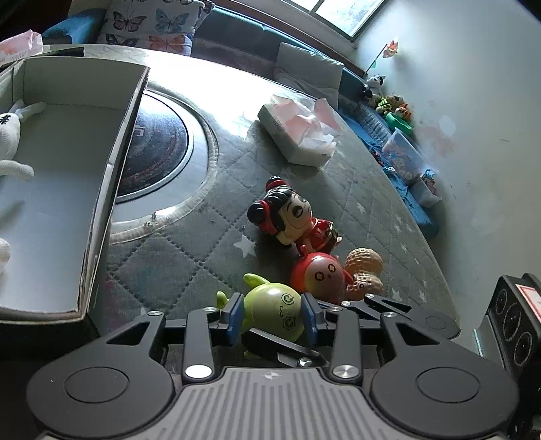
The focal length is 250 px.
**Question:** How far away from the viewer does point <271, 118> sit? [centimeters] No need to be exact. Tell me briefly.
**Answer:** 38 cm from the camera.

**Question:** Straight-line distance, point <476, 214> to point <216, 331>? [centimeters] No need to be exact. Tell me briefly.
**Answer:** Somewhere around 204 cm.

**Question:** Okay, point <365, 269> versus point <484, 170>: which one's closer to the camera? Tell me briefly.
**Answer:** Point <365, 269>, it seems.

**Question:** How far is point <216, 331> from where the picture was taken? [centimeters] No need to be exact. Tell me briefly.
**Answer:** 9 cm or so.

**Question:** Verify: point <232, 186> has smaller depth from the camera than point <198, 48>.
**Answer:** Yes

